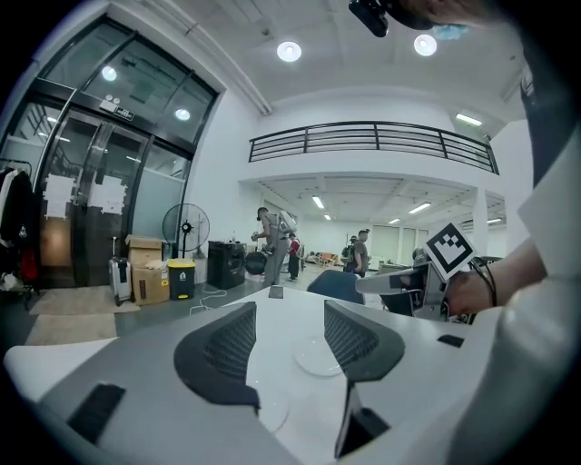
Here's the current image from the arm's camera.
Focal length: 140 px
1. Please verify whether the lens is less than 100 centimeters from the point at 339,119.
no
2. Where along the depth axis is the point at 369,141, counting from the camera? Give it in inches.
It's roughly 88.4 inches from the lens.
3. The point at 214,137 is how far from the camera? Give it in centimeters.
Roughly 237.7 centimeters from the viewpoint.
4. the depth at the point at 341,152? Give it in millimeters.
The depth is 2300 millimeters.
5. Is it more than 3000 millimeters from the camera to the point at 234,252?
no
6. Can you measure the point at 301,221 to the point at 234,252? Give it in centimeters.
Approximately 400.8 centimeters.
